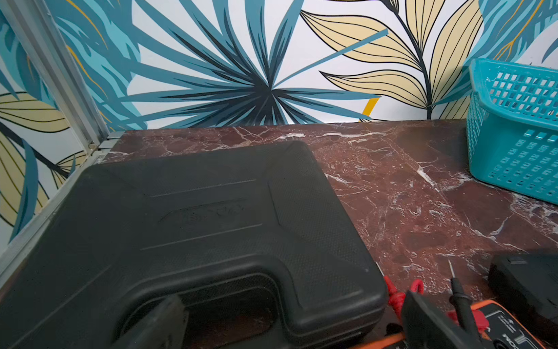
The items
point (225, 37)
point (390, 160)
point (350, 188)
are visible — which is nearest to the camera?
point (350, 188)

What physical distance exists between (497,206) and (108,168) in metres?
0.45

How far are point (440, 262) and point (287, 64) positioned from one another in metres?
0.35

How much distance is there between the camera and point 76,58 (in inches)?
14.74

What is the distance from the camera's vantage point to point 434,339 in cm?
7.1

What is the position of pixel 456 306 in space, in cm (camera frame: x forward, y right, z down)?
(14.3, 11.7, 8.1)

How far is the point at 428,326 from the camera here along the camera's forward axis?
7.4cm

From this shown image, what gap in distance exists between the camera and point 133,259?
0.519 ft

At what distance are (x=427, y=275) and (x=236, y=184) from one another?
201mm

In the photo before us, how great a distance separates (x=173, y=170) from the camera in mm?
228

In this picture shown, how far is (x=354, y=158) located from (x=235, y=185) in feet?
0.71

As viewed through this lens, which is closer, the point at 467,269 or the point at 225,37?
the point at 467,269

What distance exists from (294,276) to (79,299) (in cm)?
12.7

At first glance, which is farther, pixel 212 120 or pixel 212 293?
pixel 212 120

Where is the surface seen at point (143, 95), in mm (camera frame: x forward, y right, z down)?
(413, -234, -130)

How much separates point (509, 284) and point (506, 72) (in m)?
0.38

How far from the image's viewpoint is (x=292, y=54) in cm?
39.2

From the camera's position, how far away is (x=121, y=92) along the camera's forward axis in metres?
0.41

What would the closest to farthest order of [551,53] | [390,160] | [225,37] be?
[390,160] → [225,37] → [551,53]

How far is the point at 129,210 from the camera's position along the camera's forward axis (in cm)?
19.0

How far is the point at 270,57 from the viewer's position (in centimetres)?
39.2

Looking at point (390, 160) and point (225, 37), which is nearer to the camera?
point (390, 160)

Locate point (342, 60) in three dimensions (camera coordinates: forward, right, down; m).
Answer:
(0.404, 0.116, -0.193)
